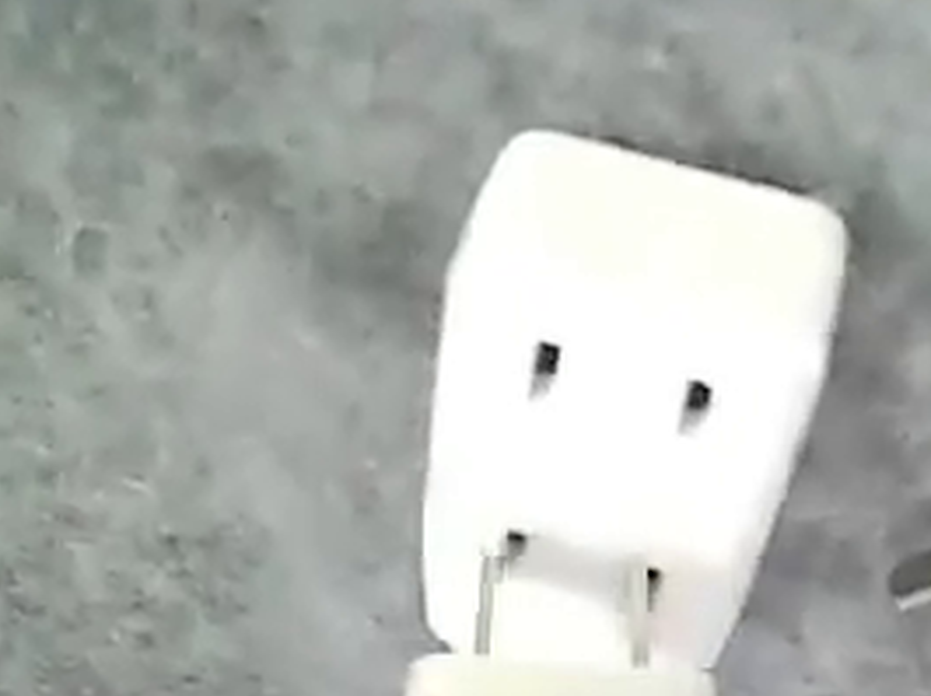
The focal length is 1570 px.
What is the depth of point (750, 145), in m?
0.137
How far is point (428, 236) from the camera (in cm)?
14.8
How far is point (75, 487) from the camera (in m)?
0.173
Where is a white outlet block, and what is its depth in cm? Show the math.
Pixel: (638, 320)
Endpoints: (565, 657), (671, 161)
Size in the image = √((671 − 565)² + (657 − 161)²) = 507 px
Physical size ≈ 4.3 cm
Distance = focal length × physical size ÷ size in the image = 1570 × 4.3 ÷ 507 = 13.3 cm
